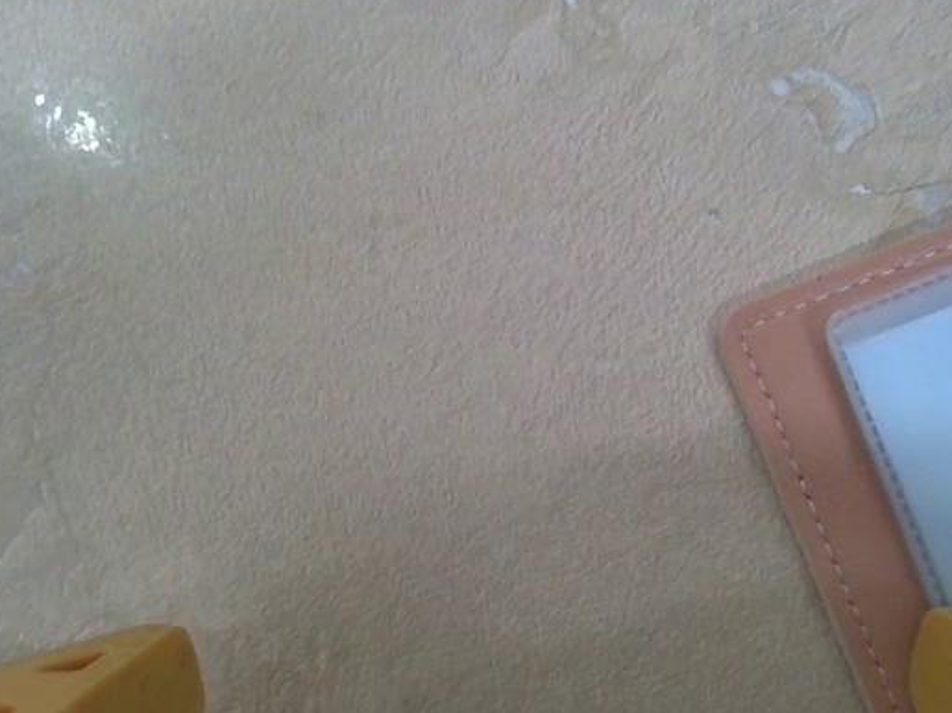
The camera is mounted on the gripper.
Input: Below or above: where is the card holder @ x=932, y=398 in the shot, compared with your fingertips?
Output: The card holder @ x=932, y=398 appears above the fingertips in the shot.
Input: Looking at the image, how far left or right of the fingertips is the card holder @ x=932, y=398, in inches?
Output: 2.0 in right or so.
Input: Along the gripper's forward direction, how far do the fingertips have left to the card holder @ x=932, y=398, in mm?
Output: The card holder @ x=932, y=398: 15 mm.
